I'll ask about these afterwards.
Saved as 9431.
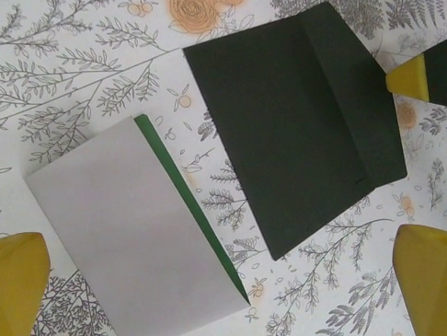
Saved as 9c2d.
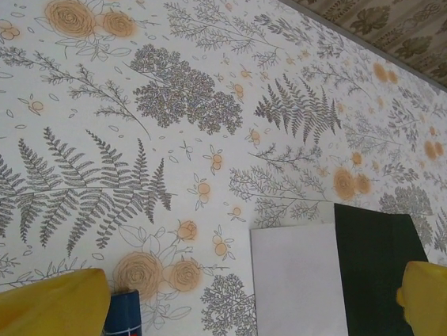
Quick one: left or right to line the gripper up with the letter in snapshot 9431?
Left.

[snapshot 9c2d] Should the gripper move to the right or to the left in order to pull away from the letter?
Left.

